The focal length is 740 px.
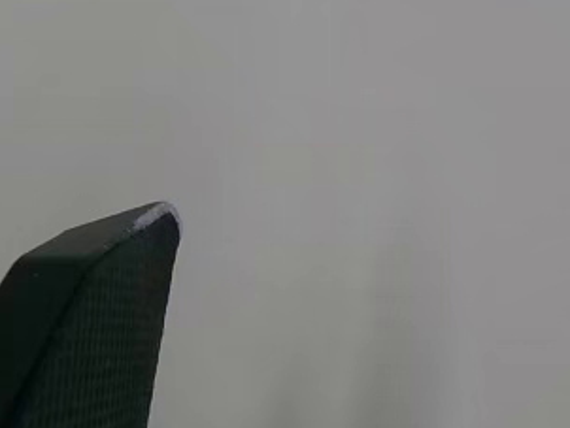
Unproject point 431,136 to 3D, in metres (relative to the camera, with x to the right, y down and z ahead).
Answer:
(0.043, -0.023, 0.216)

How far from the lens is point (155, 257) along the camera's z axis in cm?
9.5

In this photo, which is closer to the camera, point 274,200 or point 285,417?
point 285,417

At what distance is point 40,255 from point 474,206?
14.9cm

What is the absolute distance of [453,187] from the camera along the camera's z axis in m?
0.206

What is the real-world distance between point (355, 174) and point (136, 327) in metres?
0.118

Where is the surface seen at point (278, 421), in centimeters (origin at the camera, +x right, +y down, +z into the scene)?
(-0.1, 4.2, 15.3)

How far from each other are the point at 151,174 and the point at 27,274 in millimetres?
107

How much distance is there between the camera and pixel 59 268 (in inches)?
2.95

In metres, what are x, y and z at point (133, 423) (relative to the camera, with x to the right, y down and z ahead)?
(-0.017, 0.024, 0.088)

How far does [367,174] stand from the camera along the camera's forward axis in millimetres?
200

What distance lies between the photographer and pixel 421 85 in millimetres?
228

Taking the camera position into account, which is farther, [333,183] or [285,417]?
[333,183]

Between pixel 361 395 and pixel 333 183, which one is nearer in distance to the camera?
pixel 361 395

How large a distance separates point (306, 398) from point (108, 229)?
8.2 cm

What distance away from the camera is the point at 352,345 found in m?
0.168

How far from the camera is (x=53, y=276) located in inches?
2.90

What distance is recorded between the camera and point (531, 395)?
0.171 metres

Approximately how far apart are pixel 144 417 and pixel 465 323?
4.17 inches

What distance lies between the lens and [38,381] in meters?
0.064

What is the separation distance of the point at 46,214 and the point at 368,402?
80 millimetres
